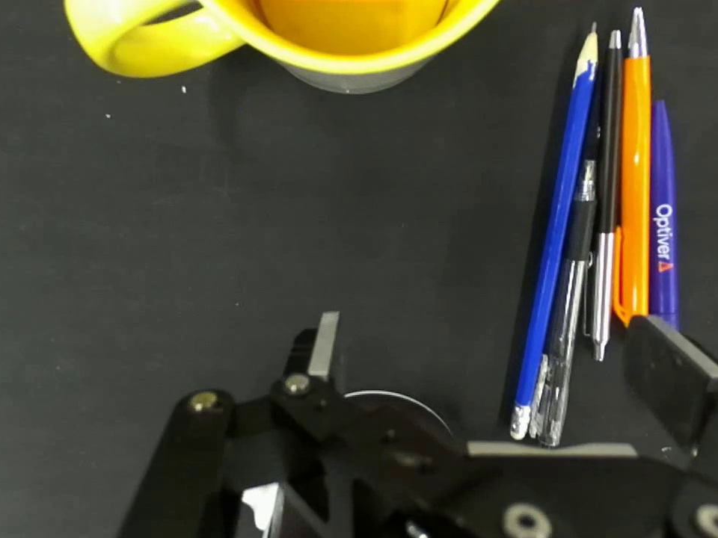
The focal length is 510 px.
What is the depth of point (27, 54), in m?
0.192
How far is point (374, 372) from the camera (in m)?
0.235
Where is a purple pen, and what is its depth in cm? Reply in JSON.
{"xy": [664, 281], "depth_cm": 21.7}
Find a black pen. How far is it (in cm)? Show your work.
Pixel: (615, 51)
Edge pixels: (599, 360), (616, 30)
Span in the image = sqrt((616 - 599)^2 + (360 - 30)^2) = 330 px
Actual span ≈ 13.8 cm
Distance = focal length * actual span / span in the image = 510 * 13.8 / 330 = 21.3 cm
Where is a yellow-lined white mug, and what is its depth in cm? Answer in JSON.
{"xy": [328, 38], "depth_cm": 19.0}
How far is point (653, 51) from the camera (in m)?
0.203
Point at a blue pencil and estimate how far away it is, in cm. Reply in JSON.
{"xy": [585, 77], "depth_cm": 19.9}
